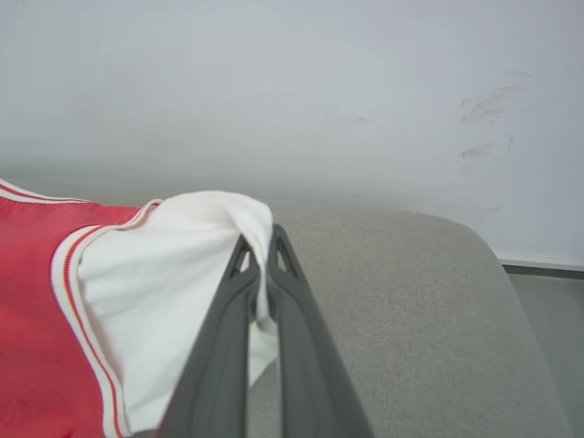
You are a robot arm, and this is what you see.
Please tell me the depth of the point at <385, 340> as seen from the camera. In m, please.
0.33 metres.
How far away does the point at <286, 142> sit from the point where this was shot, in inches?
22 inches.
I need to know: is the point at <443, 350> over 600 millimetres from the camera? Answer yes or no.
No.
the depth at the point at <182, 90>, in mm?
492 millimetres.
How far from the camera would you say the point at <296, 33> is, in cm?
43 centimetres.
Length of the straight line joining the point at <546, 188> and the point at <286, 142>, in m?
0.52 metres.
